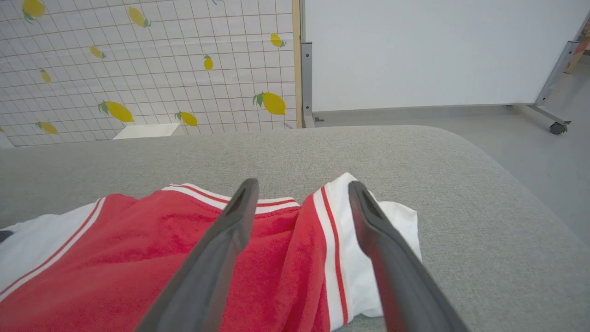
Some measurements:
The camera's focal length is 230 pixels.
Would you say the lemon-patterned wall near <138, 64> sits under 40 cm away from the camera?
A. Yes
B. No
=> B.
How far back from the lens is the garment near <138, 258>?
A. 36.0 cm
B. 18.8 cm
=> B.
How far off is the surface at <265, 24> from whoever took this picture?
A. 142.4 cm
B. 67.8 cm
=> B.
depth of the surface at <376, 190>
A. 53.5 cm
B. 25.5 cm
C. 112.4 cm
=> B.
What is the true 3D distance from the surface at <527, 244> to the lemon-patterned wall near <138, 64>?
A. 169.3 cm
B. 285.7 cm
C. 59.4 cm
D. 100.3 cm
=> D.
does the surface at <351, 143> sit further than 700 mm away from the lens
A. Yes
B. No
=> B.
